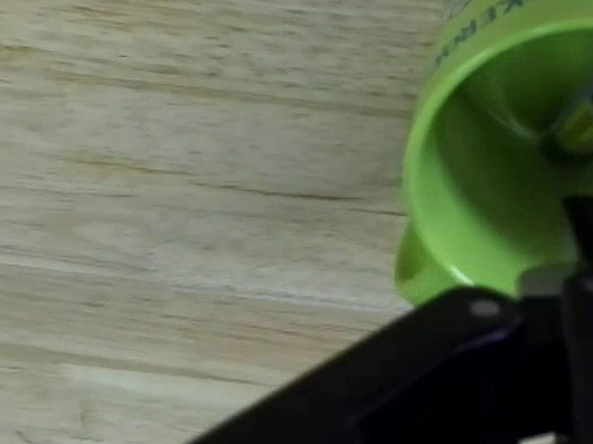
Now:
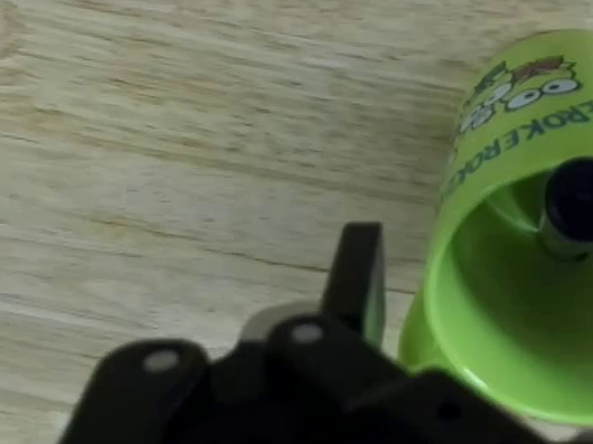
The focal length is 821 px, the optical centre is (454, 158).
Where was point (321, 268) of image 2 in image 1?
[321, 196]
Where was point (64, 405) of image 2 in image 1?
[75, 356]
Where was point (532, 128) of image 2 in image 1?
[510, 1]
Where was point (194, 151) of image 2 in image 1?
[171, 79]
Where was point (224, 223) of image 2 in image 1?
[211, 154]
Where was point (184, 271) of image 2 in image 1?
[176, 209]
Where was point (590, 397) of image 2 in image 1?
out of view
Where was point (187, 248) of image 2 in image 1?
[177, 185]
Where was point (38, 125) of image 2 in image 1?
[8, 64]
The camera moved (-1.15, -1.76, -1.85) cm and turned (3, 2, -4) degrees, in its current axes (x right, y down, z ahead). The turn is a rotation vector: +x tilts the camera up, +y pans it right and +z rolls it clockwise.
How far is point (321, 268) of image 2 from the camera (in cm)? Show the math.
Same point in image 1: (321, 196)
Lens distortion: small
Corrected for the turn = (321, 196) rotated by (-3, -2, 4) degrees = (287, 229)
Shift in y = 229 − 268 = -39 px
Pixels from centre = 229 − 158 = 71 px
Depth = (focal length × move down − pixels from centre × move ahead) / shift = (821 × (-1.76) − 71 × (-1.85)) / (-39) = (-1444.96 − (-131.35)) / (-39) = -1313.61 / (-39) = 33.7 cm
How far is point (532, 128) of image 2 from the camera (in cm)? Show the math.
Same point in image 1: (510, 1)
Lens distortion: small
Corrected for the turn = (510, 1) rotated by (-3, -2, 4) degrees = (490, 49)
Shift in y = 49 − 128 = -79 px
Pixels from centre = 49 − 158 = -109 px
Depth = (focal length × move down − pixels from centre × move ahead) / shift = (821 × (-1.76) − (-109) × (-1.85)) / (-79) = (-1444.96 − 201.65) / (-79) = -1646.61 / (-79) = 20.8 cm
